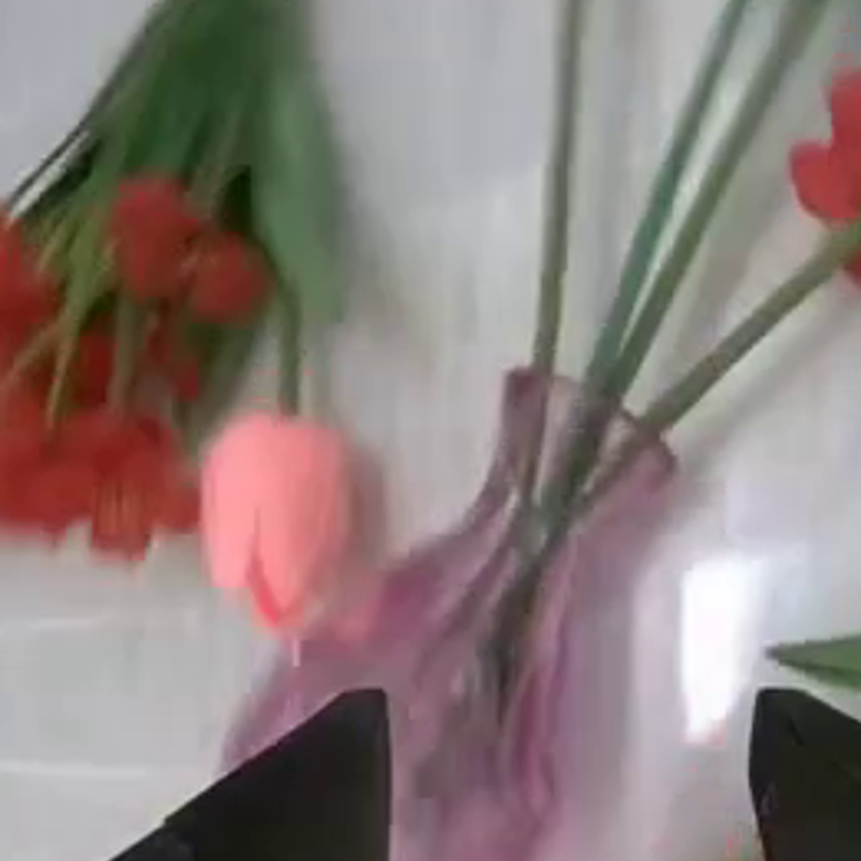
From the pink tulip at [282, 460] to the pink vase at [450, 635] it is two inches.
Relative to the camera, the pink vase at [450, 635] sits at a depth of nine inches.
